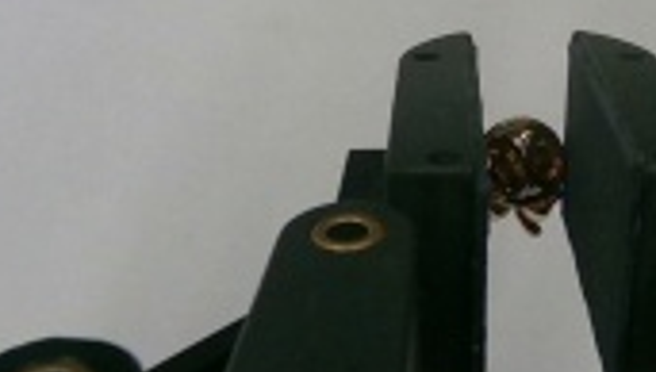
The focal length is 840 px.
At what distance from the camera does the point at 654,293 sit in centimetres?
7.9

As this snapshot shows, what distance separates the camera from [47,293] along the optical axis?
0.622ft

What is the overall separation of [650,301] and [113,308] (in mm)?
131

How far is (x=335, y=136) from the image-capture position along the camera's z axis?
0.644ft

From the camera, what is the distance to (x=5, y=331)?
187 mm

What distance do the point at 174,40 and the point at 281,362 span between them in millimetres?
165

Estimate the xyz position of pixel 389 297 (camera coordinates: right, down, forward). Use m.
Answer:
(0.005, 0.009, 0.068)

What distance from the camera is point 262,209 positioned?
191mm

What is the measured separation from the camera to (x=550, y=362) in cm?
16.4

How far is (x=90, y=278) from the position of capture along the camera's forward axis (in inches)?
7.47

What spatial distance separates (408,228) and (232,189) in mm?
122

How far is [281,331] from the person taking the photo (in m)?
0.07

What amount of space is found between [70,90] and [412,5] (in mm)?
86

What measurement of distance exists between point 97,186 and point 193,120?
26 mm

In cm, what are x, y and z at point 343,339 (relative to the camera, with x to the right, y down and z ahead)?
(0.1, 1.1, 6.4)

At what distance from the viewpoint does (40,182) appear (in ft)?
0.66

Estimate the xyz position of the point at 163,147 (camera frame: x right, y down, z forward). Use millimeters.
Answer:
(-37, -9, 202)
